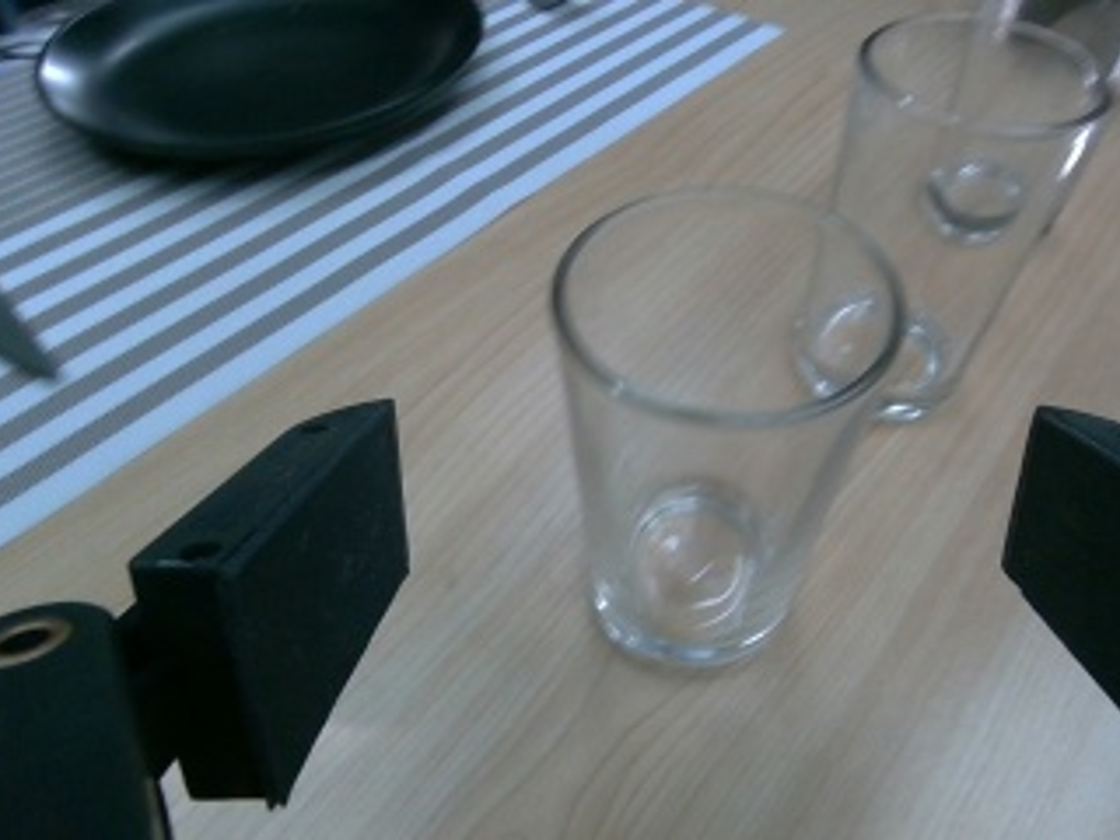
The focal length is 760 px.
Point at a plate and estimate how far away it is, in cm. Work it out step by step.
Location: (201, 78)
Opposite edges: (36, 80), (456, 80)
Apparent size = 456 - 36 = 420 px
Real size ≈ 19.9 cm
Distance = focal length × real size / apparent size = 760 × 19.9 / 420 = 36.0 cm
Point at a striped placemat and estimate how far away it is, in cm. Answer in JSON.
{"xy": [176, 271], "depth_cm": 30.6}
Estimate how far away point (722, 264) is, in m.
0.166
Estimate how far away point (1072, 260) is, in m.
0.317
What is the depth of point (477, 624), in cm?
21.2
